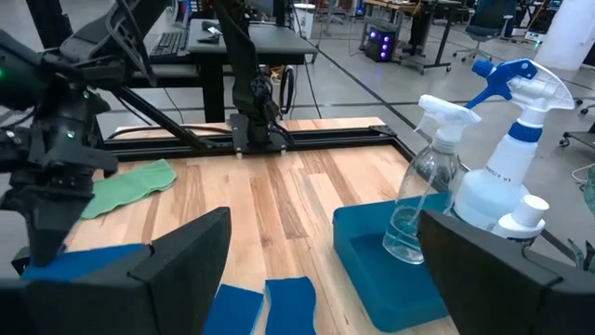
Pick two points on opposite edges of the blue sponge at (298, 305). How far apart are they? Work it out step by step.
Real span: about 5.9 cm
Edges: (271, 306), (315, 305)
Span in pixels = sqrt((315 - 271)^2 + (306 - 305)^2) = 44 px
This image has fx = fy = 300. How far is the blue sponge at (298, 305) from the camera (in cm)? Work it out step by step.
Depth = focal length * real span / span in pixels = 300 * 5.9 / 44 = 40.2 cm
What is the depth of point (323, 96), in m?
3.518
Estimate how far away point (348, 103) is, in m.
3.407
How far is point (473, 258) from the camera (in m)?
0.077
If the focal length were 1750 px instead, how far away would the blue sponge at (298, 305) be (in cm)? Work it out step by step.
Depth = focal length * real span / span in pixels = 1750 * 5.9 / 44 = 234.7 cm
